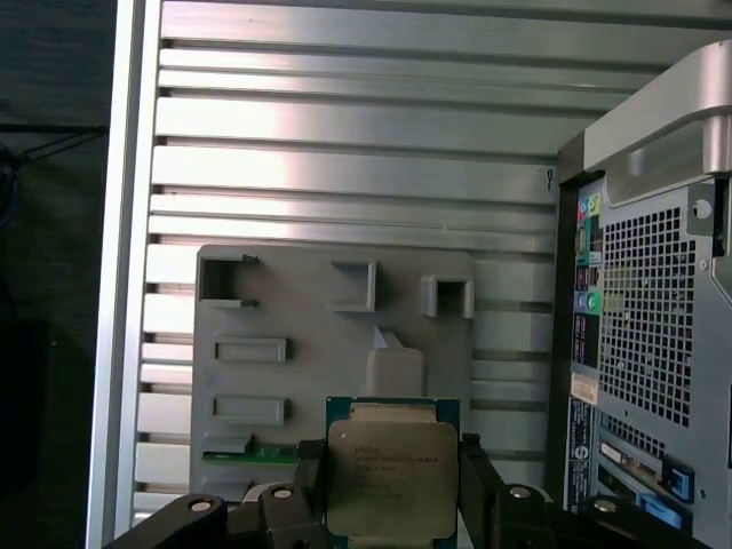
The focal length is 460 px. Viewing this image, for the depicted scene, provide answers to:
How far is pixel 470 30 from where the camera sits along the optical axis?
36.7 cm

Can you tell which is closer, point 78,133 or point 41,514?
point 78,133

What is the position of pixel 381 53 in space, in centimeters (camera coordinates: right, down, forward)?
(1.4, -18.4, 36.7)

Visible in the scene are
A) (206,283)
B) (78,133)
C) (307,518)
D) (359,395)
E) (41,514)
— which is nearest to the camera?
(307,518)

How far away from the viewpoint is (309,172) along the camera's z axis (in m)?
0.365

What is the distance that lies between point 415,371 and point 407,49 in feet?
0.904

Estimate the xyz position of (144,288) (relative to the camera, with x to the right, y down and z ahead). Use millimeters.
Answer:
(-177, 8, 365)

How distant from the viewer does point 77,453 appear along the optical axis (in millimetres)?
1199

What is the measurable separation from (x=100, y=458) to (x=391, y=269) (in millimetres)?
278

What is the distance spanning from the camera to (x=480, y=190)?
1.196 feet

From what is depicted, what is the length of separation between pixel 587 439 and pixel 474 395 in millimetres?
90

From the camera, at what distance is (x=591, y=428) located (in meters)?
0.343

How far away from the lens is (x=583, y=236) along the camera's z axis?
33.2 cm

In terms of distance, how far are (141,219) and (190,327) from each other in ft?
0.316

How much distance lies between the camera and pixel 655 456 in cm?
24.3

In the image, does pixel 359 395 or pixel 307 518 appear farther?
pixel 359 395

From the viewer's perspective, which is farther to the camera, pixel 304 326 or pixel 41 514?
pixel 41 514

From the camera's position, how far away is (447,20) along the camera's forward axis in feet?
1.205

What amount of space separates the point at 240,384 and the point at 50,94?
1310 mm

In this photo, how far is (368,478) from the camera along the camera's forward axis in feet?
0.491

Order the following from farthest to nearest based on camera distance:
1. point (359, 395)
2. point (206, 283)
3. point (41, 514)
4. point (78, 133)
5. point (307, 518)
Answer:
point (41, 514) → point (78, 133) → point (359, 395) → point (206, 283) → point (307, 518)

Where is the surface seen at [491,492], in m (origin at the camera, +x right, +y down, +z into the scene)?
(0.033, 0.055, 0.117)

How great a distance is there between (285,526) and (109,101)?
4.707 feet
